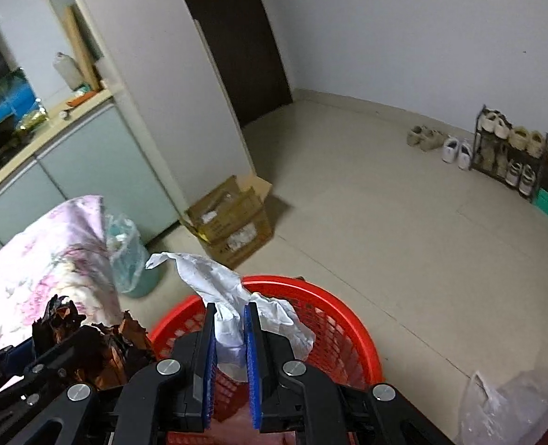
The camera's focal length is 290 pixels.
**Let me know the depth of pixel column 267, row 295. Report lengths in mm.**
255 millimeters.

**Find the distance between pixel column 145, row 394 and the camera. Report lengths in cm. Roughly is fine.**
6 centimeters.

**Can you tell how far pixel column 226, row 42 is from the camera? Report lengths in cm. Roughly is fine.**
172 centimeters.

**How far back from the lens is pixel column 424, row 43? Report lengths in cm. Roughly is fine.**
120 centimeters.

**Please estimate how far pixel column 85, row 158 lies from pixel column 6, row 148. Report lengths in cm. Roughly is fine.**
48 centimeters.

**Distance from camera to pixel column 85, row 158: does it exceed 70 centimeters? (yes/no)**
Yes.

